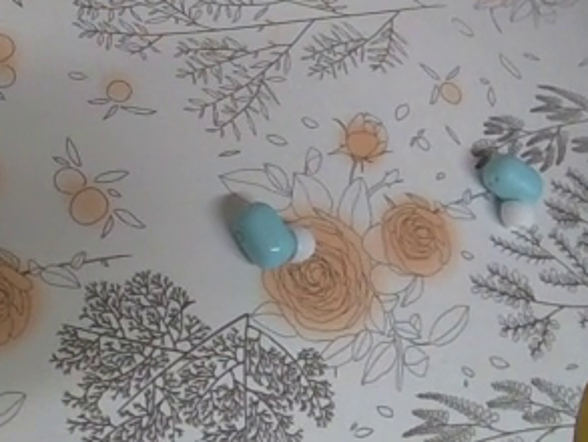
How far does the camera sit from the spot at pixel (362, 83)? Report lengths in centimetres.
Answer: 29.7 centimetres
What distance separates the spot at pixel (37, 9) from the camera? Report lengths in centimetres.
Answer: 25.1 centimetres
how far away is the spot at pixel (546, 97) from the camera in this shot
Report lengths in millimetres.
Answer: 334 millimetres
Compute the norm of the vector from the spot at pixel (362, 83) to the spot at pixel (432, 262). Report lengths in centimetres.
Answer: 7.0 centimetres
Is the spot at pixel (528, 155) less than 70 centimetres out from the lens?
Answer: yep
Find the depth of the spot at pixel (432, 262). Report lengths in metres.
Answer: 0.284 metres
